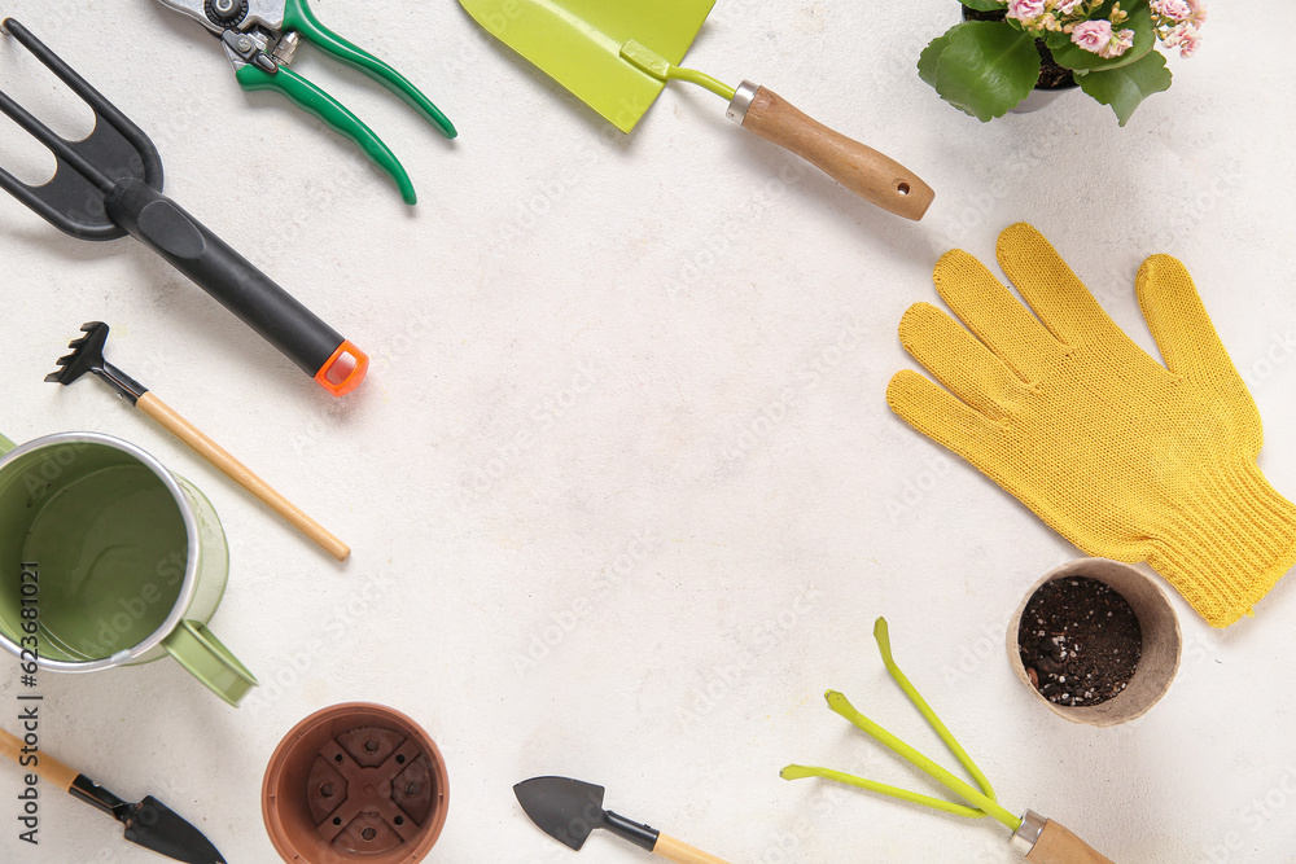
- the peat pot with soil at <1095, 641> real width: 82 mm
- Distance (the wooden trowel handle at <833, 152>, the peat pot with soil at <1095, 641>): 279 mm
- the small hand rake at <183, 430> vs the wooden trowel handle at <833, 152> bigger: the small hand rake
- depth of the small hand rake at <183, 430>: 506 mm
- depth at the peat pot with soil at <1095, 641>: 509 mm
